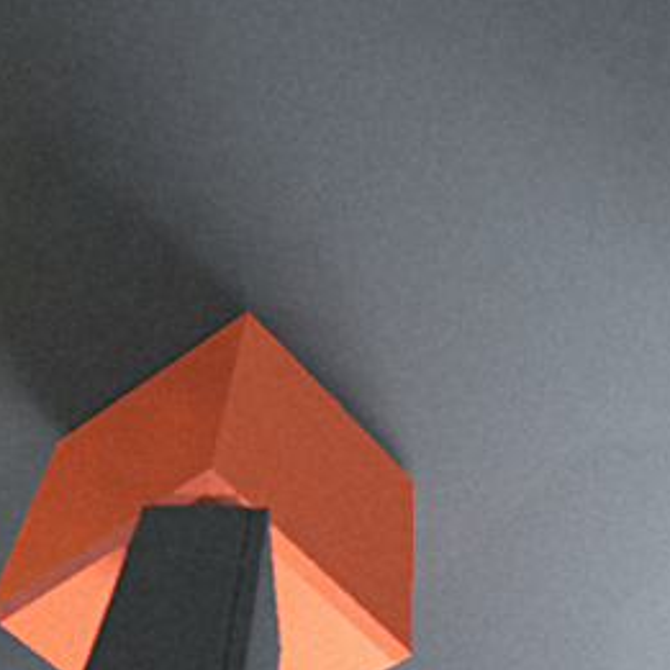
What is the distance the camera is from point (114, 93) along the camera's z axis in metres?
0.124

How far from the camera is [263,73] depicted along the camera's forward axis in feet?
0.400

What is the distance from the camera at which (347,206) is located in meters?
0.129

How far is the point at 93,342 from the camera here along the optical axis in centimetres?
14.0

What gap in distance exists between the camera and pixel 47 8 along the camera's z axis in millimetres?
120

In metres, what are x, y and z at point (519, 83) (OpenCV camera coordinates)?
(0.019, -0.025, 0.120)

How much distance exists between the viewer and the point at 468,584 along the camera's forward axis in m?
0.157

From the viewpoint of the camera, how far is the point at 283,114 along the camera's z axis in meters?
0.124

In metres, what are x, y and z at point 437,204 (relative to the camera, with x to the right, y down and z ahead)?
(0.011, -0.014, 0.128)

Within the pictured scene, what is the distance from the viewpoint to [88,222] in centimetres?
13.2

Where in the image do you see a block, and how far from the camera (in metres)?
(219, 455), 0.114 metres

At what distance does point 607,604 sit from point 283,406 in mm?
57
